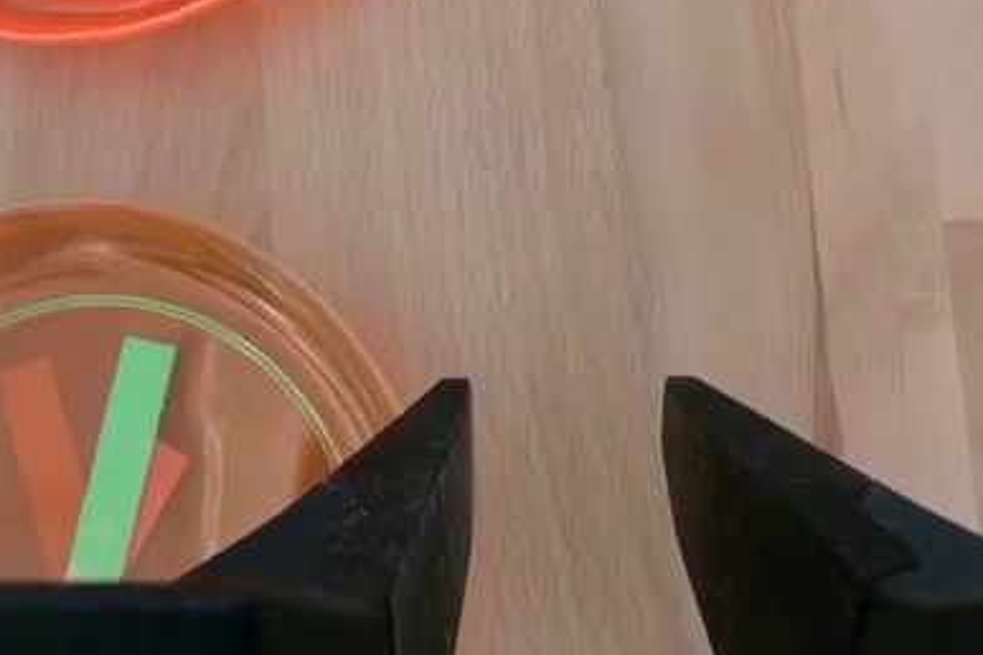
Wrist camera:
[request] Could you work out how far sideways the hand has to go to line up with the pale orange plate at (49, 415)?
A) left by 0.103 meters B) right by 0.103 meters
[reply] A)
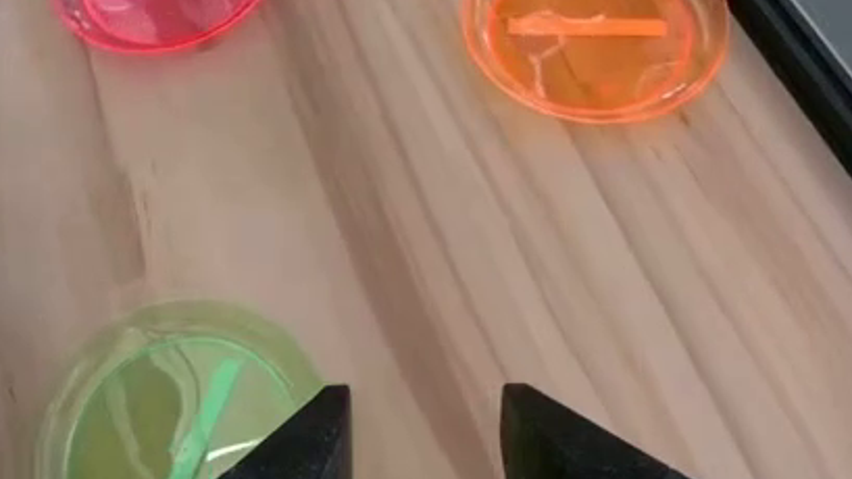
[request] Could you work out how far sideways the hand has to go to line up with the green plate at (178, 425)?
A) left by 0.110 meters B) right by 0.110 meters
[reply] A)
